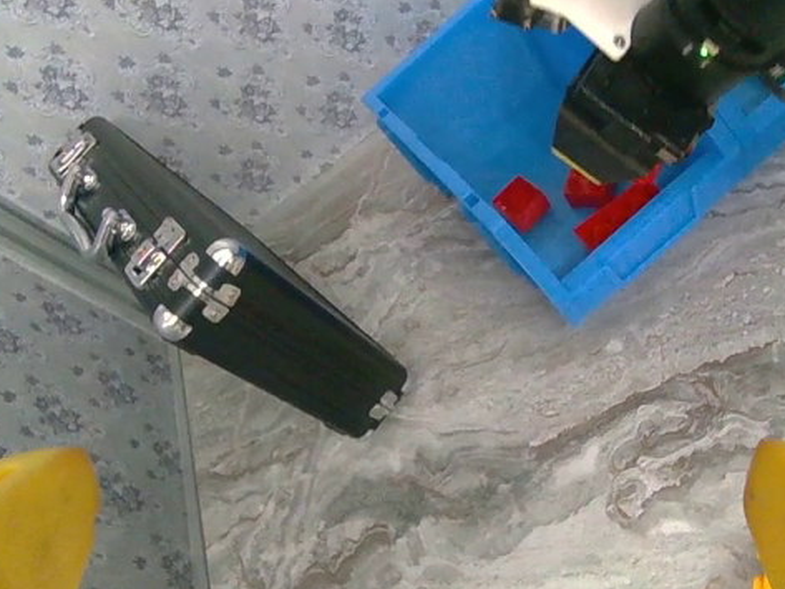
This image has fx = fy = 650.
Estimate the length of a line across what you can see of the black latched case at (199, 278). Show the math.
Real size ≈ 32.2 cm
Endpoints: (55, 155), (372, 426)
Size in the image = √((372 - 55)² + (426 - 155)²) = 417 px
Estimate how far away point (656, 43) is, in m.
0.29
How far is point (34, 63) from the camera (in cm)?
55.8
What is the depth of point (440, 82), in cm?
53.4
